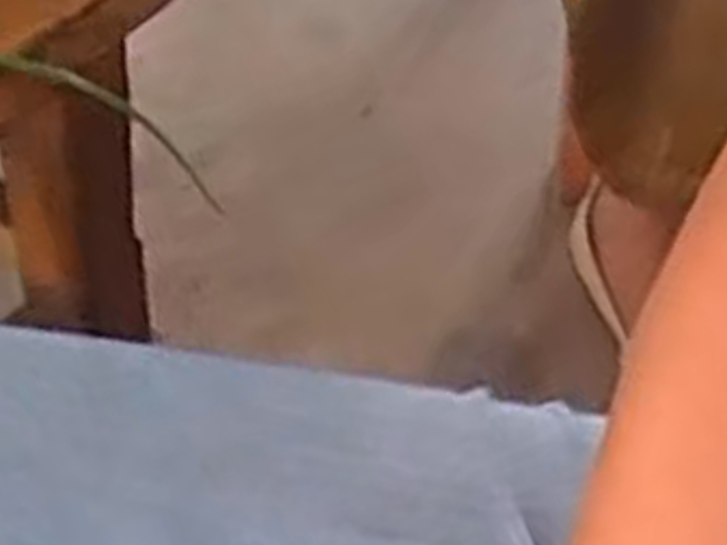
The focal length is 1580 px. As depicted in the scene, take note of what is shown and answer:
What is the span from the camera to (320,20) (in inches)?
54.91

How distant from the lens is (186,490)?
0.435 m

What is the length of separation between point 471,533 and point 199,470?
0.079 m

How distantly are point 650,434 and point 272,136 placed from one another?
34.09 inches

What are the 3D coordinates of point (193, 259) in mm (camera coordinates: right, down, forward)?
(-126, -10, 1161)

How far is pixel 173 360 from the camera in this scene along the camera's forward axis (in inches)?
18.50

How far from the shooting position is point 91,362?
457 mm

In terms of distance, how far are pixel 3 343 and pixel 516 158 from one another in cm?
79.8

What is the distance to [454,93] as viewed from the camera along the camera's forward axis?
4.119 ft

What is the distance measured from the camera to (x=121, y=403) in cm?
44.6

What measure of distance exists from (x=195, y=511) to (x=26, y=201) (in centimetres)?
26.5

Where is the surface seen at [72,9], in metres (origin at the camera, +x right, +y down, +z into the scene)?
(-0.102, -0.093, 0.544)

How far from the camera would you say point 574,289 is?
1.105 metres

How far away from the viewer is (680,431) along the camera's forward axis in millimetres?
388

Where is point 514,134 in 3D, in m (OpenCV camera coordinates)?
(0.116, -0.107, 1.228)

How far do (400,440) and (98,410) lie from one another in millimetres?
90

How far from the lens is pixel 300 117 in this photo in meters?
1.264

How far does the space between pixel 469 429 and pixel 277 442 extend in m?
0.066
